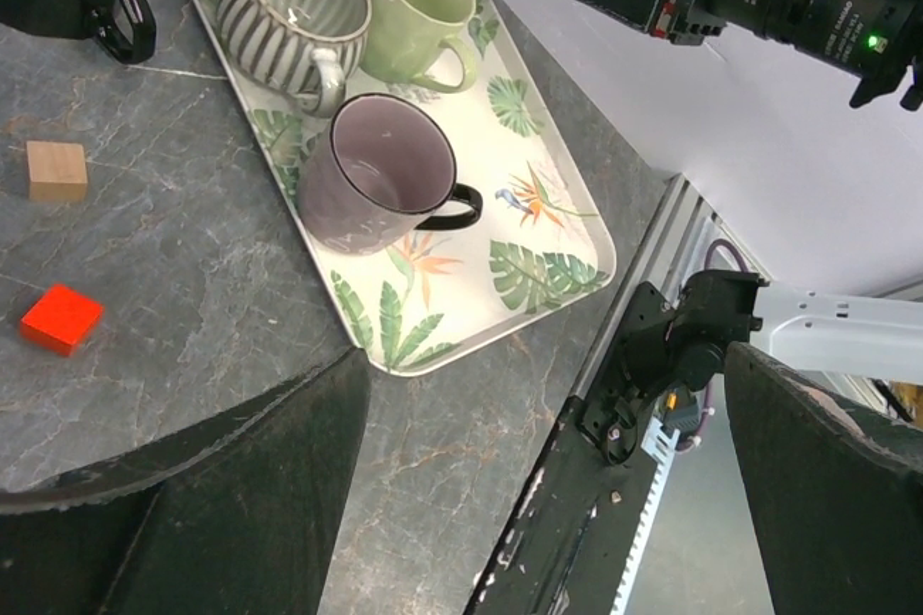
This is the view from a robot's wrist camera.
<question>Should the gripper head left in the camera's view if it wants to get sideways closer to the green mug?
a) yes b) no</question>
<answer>a</answer>
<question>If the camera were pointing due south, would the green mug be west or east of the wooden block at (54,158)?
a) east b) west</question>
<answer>b</answer>
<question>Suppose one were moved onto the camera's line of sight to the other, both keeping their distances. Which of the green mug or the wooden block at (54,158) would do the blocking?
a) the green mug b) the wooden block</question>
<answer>b</answer>
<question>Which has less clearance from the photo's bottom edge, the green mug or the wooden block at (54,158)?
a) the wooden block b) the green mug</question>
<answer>a</answer>
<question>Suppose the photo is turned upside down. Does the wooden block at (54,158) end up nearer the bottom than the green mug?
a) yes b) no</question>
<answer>b</answer>
